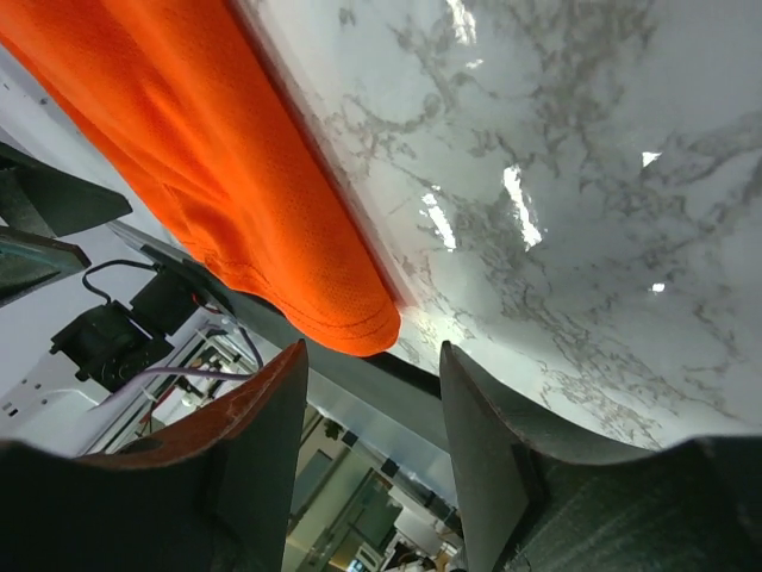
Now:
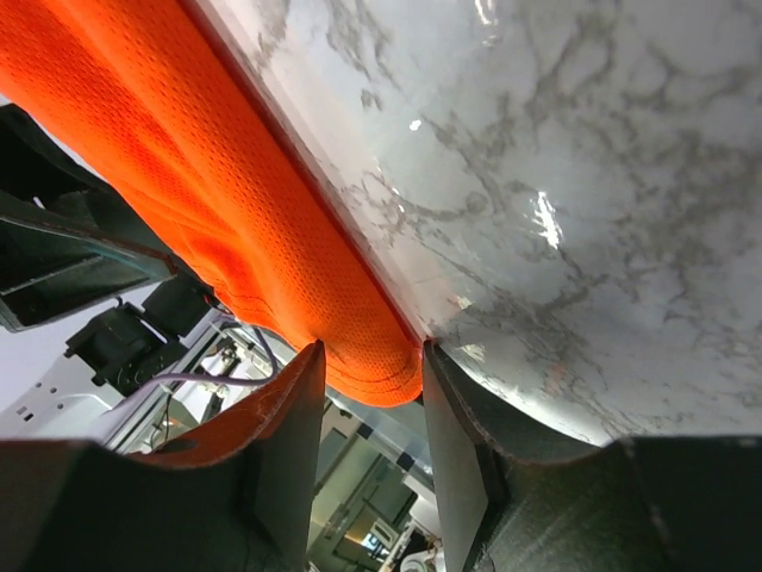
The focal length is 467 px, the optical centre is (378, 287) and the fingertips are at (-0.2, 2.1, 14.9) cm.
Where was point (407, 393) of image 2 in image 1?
[383, 339]
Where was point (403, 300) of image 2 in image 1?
[379, 241]
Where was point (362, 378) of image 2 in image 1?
[340, 323]
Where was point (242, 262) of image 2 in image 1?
[233, 227]
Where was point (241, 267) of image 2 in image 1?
[232, 233]
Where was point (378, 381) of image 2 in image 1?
[355, 325]
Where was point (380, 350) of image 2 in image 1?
[359, 289]
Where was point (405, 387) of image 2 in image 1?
[381, 332]
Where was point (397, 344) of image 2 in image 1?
[373, 288]
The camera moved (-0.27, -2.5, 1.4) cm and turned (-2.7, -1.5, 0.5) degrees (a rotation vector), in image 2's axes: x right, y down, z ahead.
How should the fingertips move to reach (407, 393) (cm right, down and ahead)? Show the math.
Same point in image 1: (383, 339)
Lens distortion: small
Without the rotation = (383, 339) rotated by (2.7, 1.5, -0.5) degrees = (396, 317)
Shift in y = 317 - 393 = -76 px
Pixels from centre = 317 - 287 = 30 px
Depth = (focal length × move down - pixels from centre × move ahead) / shift = (467 × (-2.5) - 30 × 1.4) / (-76) = (-1167.5 - 42) / (-76) = -1209.5 / (-76) = 15.9 cm
Right of the camera = (x - centre x) × depth / focal length = (407 - 378) × 15.9 / 467 = 1.0 cm
Down from the camera = (y - centre y) × depth / focal length = (393 - 287) × 15.9 / 467 = 3.6 cm
From the fingertips = (right, down, depth) - fingertips = (1.0, 3.6, 15.9) - (-0.2, 2.1, 14.9) = (1.2, 1.5, 1.0) cm
Would closing now pinch that exact spot? maybe
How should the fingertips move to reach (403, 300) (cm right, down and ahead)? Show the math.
Same point in image 1: (379, 241)
Lens distortion: small
Without the rotation = (379, 241) rotated by (2.7, 1.5, -0.5) degrees = (391, 219)
Shift in y = 219 - 300 = -81 px
Pixels from centre = 219 - 287 = -68 px
Depth = (focal length × move down - pixels from centre × move ahead) / shift = (467 × (-2.5) - (-68) × 1.4) / (-81) = (-1167.5 - (-95.2)) / (-81) = -1072.3 / (-81) = 13.2 cm
Right of the camera = (x - centre x) × depth / focal length = (403 - 378) × 13.2 / 467 = 0.7 cm
Down from the camera = (y - centre y) × depth / focal length = (300 - 287) × 13.2 / 467 = 0.4 cm
From the fingertips = (right, down, depth) - fingertips = (0.7, 0.4, 13.2) - (-0.2, 2.1, 14.9) = (0.9, -1.7, -1.7) cm
Would closing now pinch that exact spot? no
